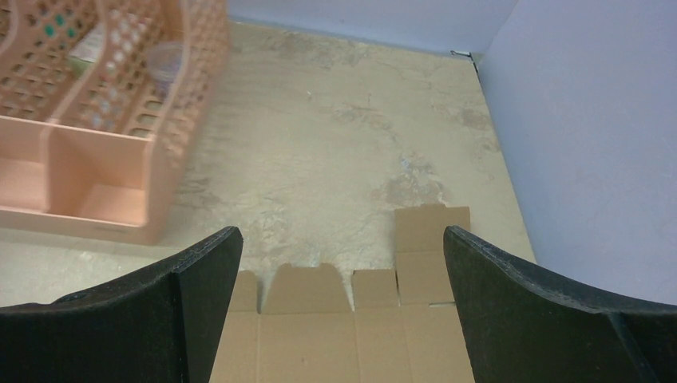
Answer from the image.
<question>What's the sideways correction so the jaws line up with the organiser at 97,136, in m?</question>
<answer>Left by 0.219 meters.</answer>
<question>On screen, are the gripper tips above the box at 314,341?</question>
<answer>Yes.</answer>
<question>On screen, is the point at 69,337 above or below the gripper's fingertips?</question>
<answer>Below.</answer>
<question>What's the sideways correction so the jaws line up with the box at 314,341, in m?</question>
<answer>Left by 0.027 meters.</answer>
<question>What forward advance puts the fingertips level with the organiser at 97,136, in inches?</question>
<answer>6.0 inches.</answer>
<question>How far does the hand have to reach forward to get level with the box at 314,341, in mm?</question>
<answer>15 millimeters.</answer>
